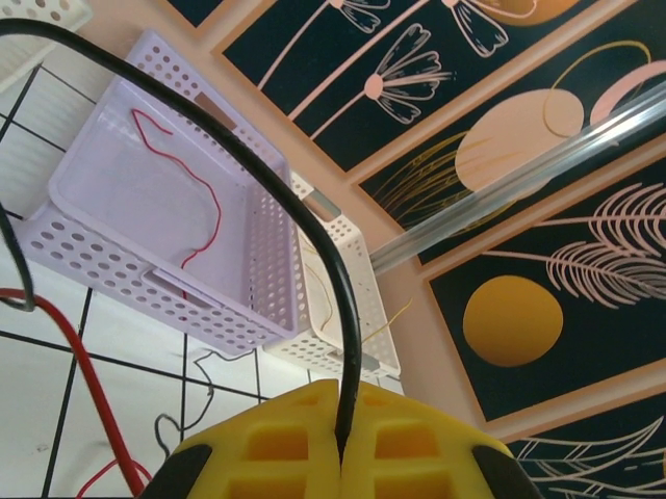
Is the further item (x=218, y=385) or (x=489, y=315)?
(x=489, y=315)

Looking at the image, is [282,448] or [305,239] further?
[305,239]

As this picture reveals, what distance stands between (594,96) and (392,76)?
39.9 centimetres

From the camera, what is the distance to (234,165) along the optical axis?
0.63 meters

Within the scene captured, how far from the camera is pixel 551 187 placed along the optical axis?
2.733 feet

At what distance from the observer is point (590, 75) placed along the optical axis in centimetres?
70.6

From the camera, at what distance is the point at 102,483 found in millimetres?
282

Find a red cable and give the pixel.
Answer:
[88, 374]

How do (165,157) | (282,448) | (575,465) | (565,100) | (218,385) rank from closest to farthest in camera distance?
(282,448), (218,385), (165,157), (575,465), (565,100)

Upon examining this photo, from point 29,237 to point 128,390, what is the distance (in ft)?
0.46

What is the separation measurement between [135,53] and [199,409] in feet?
1.33

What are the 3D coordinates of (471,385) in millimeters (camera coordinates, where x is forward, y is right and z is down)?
(769, 265, 250)

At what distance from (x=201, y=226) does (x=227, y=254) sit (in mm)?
48

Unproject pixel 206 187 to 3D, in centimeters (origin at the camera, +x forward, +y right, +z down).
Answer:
(56.6, -17.1, -8.8)

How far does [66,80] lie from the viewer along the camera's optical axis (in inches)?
17.68

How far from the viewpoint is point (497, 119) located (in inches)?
29.27

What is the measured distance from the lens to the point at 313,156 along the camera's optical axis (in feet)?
2.39

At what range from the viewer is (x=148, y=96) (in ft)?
1.76

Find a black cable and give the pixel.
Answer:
[260,177]
